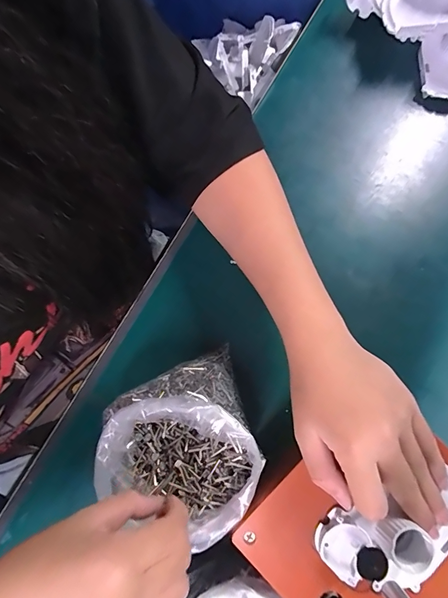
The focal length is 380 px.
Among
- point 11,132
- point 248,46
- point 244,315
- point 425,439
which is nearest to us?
point 11,132

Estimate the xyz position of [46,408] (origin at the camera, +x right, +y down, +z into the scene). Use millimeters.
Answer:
(-168, 104, 356)

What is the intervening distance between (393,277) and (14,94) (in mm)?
329

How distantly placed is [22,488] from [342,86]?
0.488 m

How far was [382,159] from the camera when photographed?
1.232 feet

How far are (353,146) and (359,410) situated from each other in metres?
0.271

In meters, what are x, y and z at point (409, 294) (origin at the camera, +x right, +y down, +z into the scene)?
(0.176, -0.004, 0.357)

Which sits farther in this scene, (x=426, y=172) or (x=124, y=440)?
(x=426, y=172)

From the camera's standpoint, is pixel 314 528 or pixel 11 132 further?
pixel 314 528

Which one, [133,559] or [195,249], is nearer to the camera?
[133,559]

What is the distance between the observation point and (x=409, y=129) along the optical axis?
38.2cm

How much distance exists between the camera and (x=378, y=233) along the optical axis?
36.9cm

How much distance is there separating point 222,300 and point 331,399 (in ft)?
0.500

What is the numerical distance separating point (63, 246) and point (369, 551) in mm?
277

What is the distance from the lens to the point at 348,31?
403 mm

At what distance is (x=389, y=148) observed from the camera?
1.236 feet

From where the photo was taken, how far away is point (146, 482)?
0.270 meters

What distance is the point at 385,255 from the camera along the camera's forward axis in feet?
1.195

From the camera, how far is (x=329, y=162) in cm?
37.8

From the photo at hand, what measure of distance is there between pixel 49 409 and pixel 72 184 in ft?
0.787

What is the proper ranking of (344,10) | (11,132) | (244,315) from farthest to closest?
(344,10)
(244,315)
(11,132)

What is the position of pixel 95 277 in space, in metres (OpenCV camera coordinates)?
(-0.087, -0.015, 0.253)

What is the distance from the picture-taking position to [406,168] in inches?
14.65
